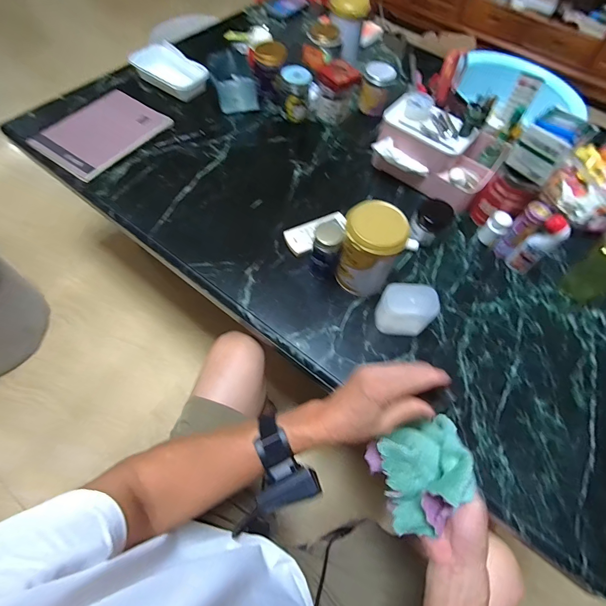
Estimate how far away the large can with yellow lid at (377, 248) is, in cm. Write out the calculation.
Edge pixels: (382, 200), (364, 297)
Actual size ~ 16.9 cm
Size in the image = sqrt((382 - 364)**2 + (297 - 200)**2) = 99 px
Focal length ~ 340 px
Distance = focal length * actual size / size in the image = 340 * 16.9 / 99 = 58.0 cm
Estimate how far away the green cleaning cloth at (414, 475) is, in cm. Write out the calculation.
Edge pixels: (396, 429), (438, 536)
Actual size ~ 13.4 cm
Size in the image = sqrt((438 - 396)**2 + (536 - 429)**2) = 115 px
Distance = focal length * actual size / size in the image = 340 * 13.4 / 115 = 39.6 cm
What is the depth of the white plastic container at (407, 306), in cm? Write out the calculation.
Edge pixels: (375, 309), (440, 309)
Actual size ~ 11.0 cm
Size in the image = 440 - 375 = 65 px
Distance = focal length * actual size / size in the image = 340 * 11.0 / 65 = 57.5 cm
